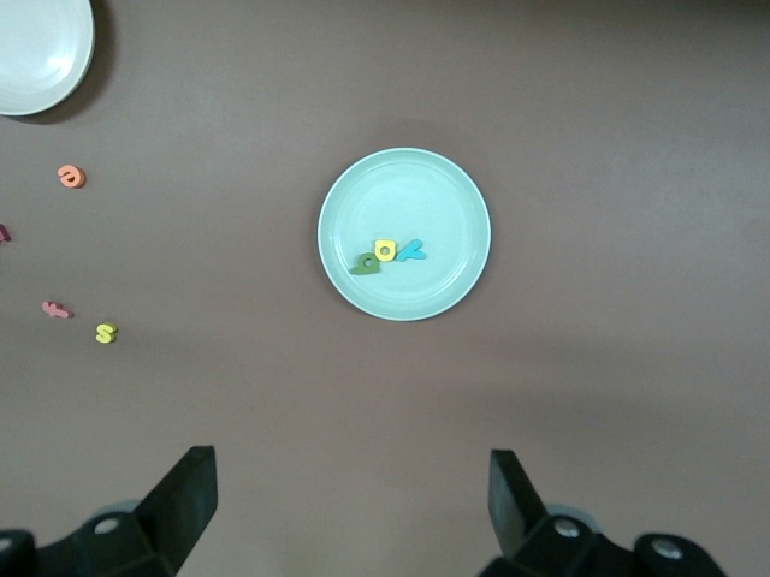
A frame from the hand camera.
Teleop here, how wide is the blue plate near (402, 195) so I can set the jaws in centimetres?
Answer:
19.8
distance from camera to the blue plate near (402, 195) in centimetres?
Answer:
54.6
